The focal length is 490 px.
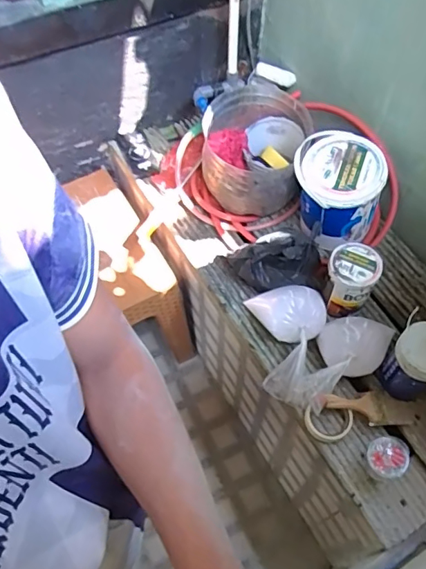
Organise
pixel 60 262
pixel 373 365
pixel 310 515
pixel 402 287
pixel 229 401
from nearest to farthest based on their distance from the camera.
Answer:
pixel 60 262 → pixel 373 365 → pixel 402 287 → pixel 310 515 → pixel 229 401

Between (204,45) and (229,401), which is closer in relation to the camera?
(204,45)

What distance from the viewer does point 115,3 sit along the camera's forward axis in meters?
1.08

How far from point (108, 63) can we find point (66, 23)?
14.2 centimetres

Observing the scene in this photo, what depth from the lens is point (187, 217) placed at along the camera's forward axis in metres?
1.26

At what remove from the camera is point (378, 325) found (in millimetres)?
1027

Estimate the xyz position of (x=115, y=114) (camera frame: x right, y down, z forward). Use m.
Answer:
(-0.254, -0.440, 1.325)

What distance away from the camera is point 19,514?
1.197ft

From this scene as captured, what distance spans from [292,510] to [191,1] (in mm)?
1399

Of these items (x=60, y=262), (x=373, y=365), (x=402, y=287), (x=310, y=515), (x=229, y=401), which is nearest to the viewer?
(x=60, y=262)

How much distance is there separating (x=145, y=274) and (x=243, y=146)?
1.310 ft

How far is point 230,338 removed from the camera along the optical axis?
1.20 metres

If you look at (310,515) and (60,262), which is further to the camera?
(310,515)

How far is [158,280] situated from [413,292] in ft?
2.06

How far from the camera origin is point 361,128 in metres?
1.14

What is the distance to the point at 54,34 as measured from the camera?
42.50 inches

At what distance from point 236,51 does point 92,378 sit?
1.09 m

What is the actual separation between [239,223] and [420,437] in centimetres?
64.3

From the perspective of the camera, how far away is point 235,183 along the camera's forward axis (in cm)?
112.2

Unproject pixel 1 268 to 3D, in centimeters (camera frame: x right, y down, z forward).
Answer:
(-12.7, -0.9, 30.2)

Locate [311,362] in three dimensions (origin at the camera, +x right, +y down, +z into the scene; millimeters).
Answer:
(221, 175, 1076)

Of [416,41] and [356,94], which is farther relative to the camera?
[356,94]

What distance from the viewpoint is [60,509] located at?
39.7cm
